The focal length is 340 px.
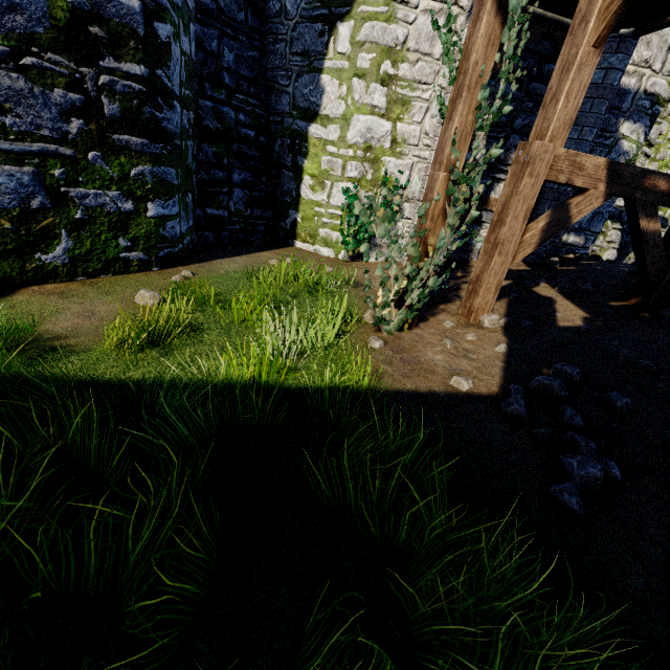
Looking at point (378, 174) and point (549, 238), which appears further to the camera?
point (378, 174)

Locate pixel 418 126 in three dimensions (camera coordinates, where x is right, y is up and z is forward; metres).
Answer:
(1.73, 4.33, 6.95)

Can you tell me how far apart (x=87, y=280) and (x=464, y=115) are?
16.8 ft

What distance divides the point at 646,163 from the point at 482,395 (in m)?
12.8

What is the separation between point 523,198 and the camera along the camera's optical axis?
454cm

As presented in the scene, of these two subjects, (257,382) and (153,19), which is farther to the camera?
(153,19)

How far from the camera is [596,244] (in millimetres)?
11164

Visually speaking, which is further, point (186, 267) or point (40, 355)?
point (186, 267)

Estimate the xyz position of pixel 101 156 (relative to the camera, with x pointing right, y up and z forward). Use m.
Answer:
(-2.89, 2.21, 4.14)

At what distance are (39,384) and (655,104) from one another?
12.1m

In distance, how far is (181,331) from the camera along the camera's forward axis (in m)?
3.44

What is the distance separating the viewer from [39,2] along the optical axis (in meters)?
3.28

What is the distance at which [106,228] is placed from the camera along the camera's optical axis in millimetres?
4484

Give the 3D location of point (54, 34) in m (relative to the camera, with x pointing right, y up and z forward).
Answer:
(-2.88, 3.09, 3.44)

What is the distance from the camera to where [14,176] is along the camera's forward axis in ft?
11.8

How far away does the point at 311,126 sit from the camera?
7.28 metres

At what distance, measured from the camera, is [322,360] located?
12.1 ft

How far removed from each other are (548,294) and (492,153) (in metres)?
3.86

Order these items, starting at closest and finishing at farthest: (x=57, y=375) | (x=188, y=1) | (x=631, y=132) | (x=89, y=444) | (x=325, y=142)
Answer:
(x=89, y=444) < (x=57, y=375) < (x=188, y=1) < (x=325, y=142) < (x=631, y=132)

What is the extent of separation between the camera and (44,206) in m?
3.89

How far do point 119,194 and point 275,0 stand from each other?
5.89m

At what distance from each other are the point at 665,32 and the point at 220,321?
1059cm

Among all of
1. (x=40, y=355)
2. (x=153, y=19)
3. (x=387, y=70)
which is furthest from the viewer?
(x=387, y=70)
